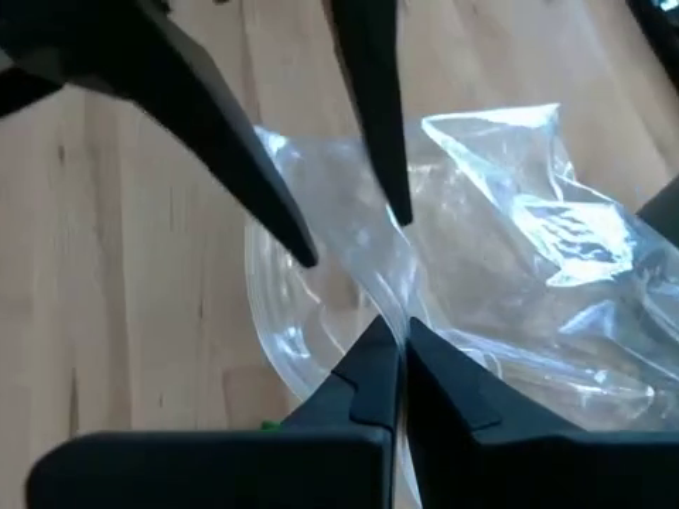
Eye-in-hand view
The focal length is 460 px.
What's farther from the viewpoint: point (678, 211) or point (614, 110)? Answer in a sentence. I think point (614, 110).
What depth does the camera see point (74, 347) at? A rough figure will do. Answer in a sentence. That's 23 cm.
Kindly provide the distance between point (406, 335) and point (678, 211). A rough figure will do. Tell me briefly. Best guess: 22 cm.
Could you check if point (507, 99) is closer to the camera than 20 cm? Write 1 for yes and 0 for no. 0
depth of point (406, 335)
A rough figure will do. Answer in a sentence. Its depth is about 9 cm.
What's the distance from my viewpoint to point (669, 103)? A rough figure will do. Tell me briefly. 38 cm, roughly.
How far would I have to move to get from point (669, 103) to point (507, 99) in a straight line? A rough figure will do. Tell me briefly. Roughly 16 cm.
